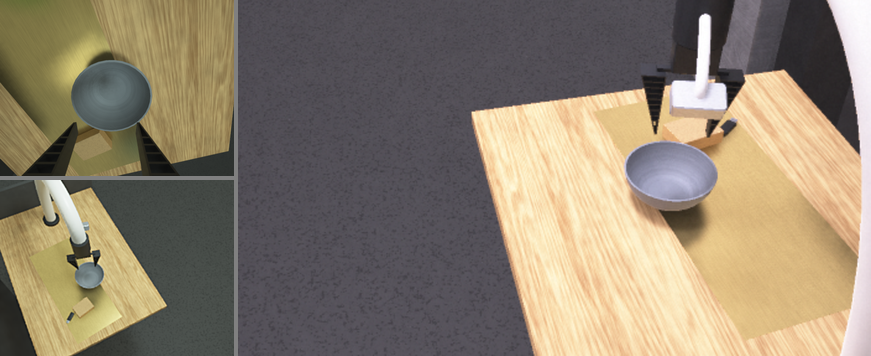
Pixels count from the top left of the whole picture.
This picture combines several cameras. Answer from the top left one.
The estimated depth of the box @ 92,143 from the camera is 0.297 metres.
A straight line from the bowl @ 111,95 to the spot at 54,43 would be 0.143 metres long.
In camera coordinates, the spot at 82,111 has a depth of 0.243 metres.
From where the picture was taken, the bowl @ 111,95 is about 0.270 metres away.
